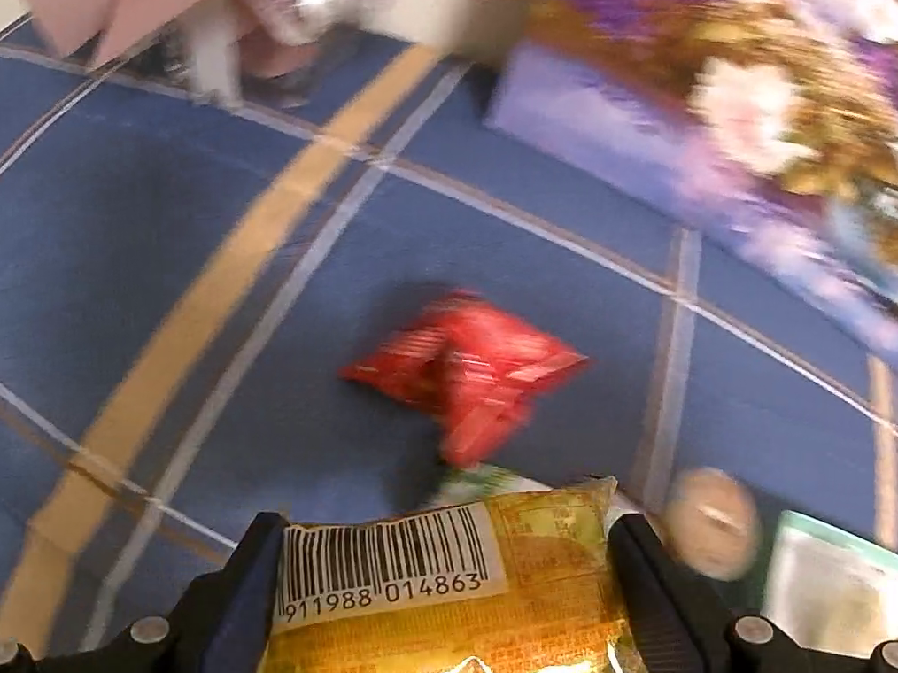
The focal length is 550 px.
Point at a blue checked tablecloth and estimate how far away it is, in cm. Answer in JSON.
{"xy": [6, 269], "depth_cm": 21.9}
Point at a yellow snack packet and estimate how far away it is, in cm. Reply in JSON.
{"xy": [449, 641], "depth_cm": 9.1}
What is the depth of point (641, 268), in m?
0.310
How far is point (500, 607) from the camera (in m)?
0.094
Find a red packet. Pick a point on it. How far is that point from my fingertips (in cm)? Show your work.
Where the fingertips would meet: at (444, 521), depth: about 13.1 cm
Red packet: at (476, 384), depth: about 20.2 cm
Forward = object depth - fingertip depth = 20.2 - 13.1 = 7.1 cm
Right of the fingertips: about 1.2 cm
Down from the fingertips: about -3.3 cm
Distance = sqrt(forward^2 + right^2 + down^2) = sqrt(7.1^2 + 1.2^2 + (-3.3)^2) = 7.9 cm
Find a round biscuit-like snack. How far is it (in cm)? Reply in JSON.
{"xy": [715, 522], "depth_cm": 20.6}
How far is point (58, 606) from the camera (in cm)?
16.5
